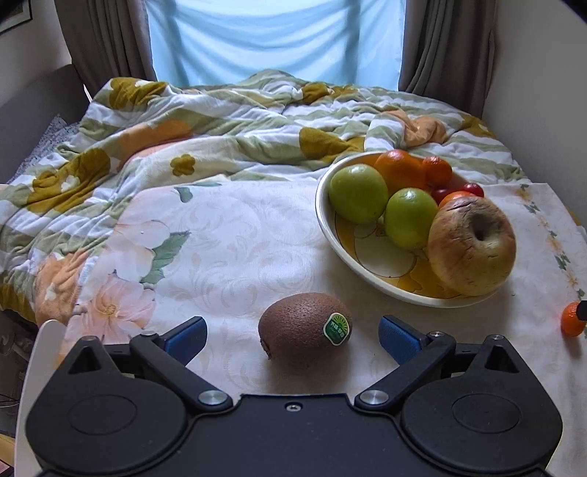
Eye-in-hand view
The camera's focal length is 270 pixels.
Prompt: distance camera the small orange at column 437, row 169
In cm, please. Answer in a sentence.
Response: The small orange at column 437, row 169 is at a depth of 25.4 cm.

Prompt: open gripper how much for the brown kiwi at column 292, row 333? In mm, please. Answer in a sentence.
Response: From the image, the width of the brown kiwi at column 292, row 333 is estimated at 60 mm.

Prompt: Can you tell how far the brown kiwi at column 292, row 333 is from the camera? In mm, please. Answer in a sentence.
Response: The z-distance from the camera to the brown kiwi at column 292, row 333 is 159 mm.

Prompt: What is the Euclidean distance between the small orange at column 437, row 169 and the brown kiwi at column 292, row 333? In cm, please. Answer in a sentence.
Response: Between the small orange at column 437, row 169 and the brown kiwi at column 292, row 333, the distance is 22.8 cm.

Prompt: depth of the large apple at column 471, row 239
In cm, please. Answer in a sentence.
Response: In this image, the depth of the large apple at column 471, row 239 is roughly 15.1 cm.

